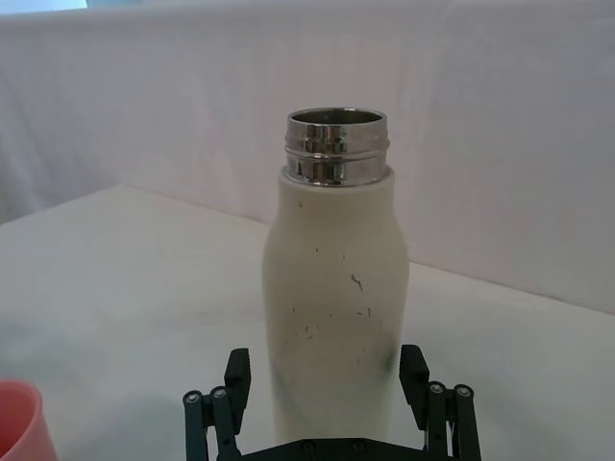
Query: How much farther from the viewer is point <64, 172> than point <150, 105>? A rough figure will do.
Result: 23 centimetres
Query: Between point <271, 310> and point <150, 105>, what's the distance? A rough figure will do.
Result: 53 centimetres
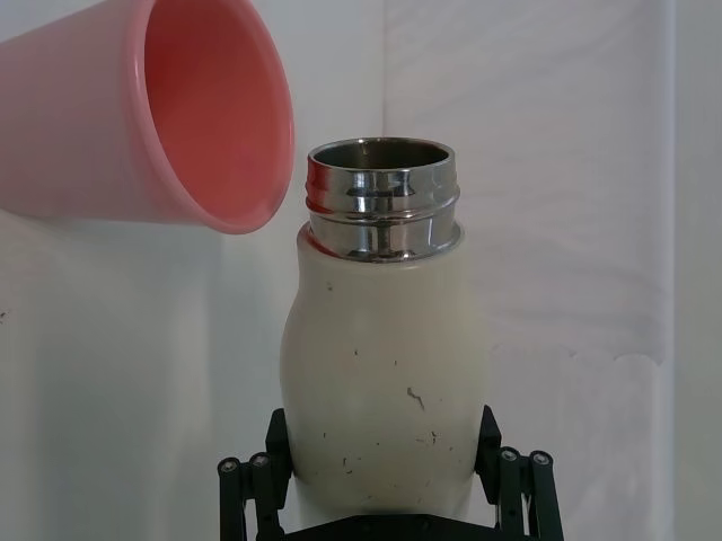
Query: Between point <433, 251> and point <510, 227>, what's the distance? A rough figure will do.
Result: 38 centimetres
